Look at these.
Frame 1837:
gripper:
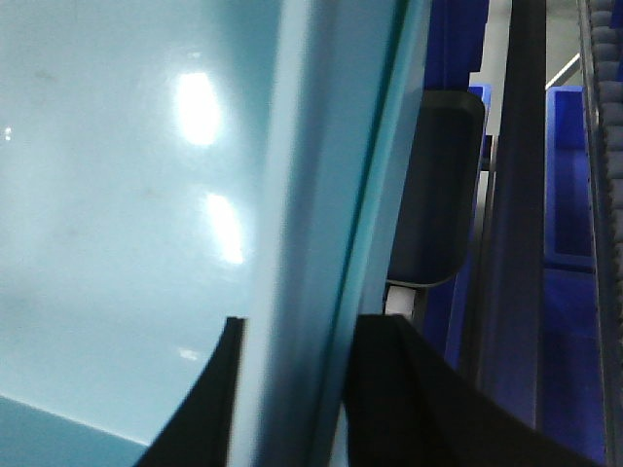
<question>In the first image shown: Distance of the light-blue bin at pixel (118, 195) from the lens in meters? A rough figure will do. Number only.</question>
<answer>0.18</answer>
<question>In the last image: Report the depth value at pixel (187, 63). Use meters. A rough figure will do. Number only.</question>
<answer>0.17</answer>
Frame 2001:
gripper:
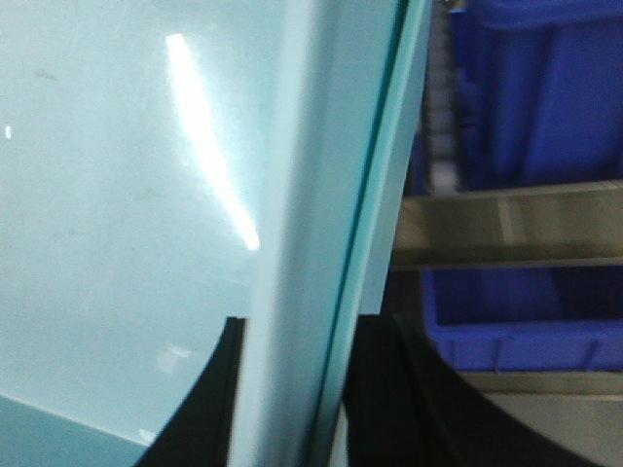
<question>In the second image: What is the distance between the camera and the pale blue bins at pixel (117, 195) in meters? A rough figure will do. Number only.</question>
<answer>0.20</answer>
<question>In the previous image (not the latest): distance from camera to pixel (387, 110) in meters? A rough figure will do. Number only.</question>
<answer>0.10</answer>
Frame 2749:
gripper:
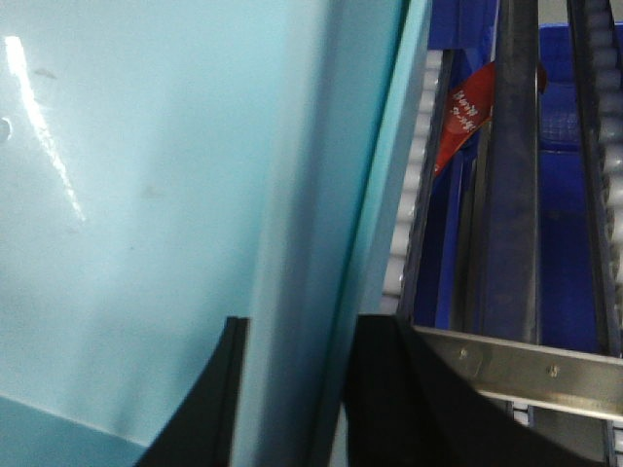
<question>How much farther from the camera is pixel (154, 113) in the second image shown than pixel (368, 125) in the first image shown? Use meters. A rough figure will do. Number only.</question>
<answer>0.10</answer>
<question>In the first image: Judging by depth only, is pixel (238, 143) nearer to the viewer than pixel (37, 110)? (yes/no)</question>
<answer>yes</answer>
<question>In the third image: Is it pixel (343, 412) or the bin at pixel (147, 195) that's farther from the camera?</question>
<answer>bin at pixel (147, 195)</answer>
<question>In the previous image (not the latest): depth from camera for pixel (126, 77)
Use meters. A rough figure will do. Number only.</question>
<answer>0.20</answer>
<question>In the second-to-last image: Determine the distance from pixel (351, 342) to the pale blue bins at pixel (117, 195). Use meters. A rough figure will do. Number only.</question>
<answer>0.14</answer>
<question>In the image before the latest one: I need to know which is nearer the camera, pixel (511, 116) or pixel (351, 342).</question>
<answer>pixel (351, 342)</answer>
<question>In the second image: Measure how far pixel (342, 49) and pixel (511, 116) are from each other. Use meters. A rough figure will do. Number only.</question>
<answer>0.30</answer>
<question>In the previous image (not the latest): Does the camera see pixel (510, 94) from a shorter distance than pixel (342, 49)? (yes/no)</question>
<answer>no</answer>
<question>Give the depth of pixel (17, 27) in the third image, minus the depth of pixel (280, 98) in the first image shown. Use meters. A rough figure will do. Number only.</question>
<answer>0.14</answer>
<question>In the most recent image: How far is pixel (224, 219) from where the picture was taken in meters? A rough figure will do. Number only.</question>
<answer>0.18</answer>
